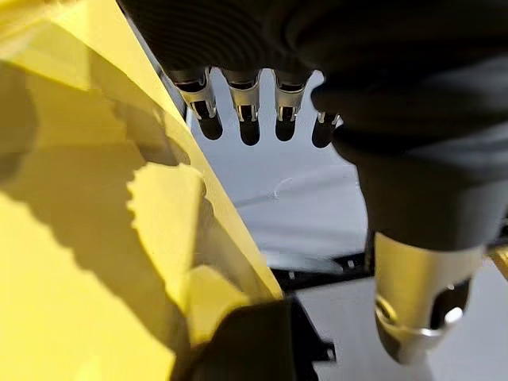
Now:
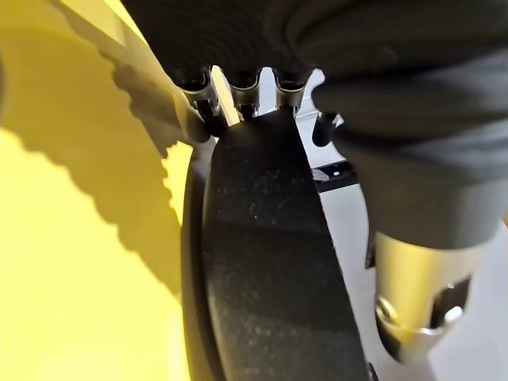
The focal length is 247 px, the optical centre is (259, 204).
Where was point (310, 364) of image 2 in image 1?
out of view
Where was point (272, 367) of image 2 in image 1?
out of view
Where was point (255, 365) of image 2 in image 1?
out of view
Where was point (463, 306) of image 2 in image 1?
on the gripper
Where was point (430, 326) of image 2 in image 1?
on the gripper
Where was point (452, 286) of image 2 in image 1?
on the gripper
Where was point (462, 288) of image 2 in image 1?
on the gripper
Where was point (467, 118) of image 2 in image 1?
on the gripper
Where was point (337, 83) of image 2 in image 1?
on the gripper
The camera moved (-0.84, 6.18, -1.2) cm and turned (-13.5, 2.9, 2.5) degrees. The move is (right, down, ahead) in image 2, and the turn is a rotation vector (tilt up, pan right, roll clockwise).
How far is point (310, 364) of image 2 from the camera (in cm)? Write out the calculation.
In image 1: out of view, so can't triangulate
Depth by eye ≈ 6.5 cm
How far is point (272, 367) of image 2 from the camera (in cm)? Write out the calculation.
In image 1: out of view, so can't triangulate
Depth by eye ≈ 6.5 cm
